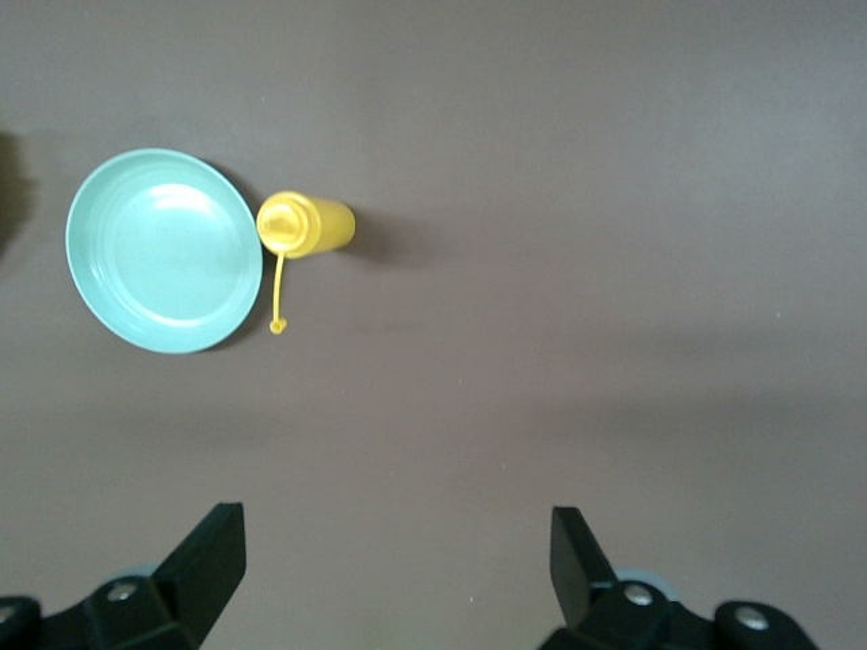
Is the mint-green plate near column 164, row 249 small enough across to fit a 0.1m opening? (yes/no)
no
